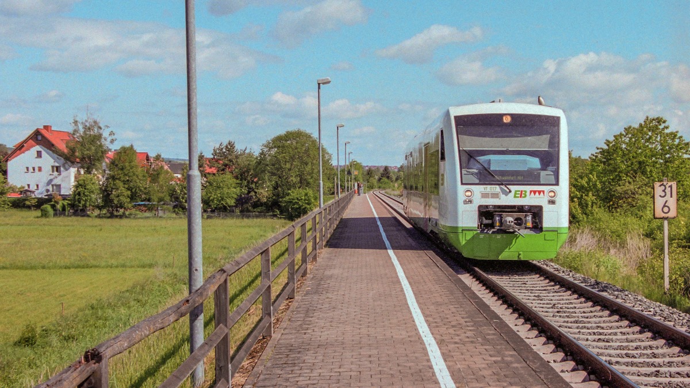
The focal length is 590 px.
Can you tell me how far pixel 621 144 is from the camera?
123ft

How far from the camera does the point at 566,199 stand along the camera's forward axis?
12.0 meters

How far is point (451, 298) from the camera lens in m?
9.47

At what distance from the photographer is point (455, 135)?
40.5 ft

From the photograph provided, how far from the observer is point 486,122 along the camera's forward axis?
12328 millimetres

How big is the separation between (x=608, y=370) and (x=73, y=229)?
2422 inches

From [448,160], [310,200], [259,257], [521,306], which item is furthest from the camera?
[310,200]

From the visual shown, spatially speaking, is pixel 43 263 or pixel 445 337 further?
pixel 43 263

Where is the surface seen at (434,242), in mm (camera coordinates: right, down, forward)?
(2825, 1516, 18469)

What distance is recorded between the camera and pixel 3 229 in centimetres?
5716

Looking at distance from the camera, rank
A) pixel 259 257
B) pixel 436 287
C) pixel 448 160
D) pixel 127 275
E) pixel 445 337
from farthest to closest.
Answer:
1. pixel 127 275
2. pixel 259 257
3. pixel 448 160
4. pixel 436 287
5. pixel 445 337

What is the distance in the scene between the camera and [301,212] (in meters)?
77.7

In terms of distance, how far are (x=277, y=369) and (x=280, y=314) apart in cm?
262

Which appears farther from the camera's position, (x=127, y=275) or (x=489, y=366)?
(x=127, y=275)

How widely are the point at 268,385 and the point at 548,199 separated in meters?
8.24

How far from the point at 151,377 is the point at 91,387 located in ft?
13.4

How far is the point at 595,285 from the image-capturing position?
34.7 feet

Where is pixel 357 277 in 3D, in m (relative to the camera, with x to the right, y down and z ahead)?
(0.26, 1.67, 11.76)

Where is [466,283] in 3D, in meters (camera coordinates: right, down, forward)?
(2.34, 1.72, 11.33)

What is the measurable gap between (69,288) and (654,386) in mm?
27747

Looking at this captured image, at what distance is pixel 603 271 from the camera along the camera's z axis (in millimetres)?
13133

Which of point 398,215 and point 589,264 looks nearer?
point 589,264

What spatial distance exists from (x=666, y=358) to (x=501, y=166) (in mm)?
6359
